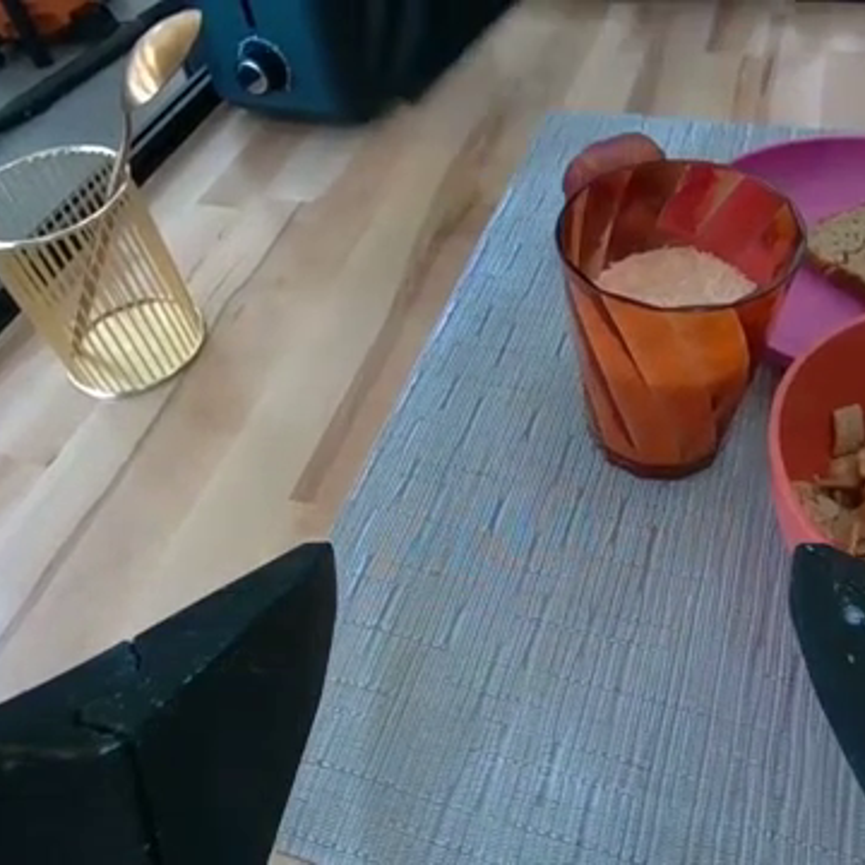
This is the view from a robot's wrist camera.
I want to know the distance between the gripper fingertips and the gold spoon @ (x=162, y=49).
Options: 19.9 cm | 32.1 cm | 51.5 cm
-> 32.1 cm
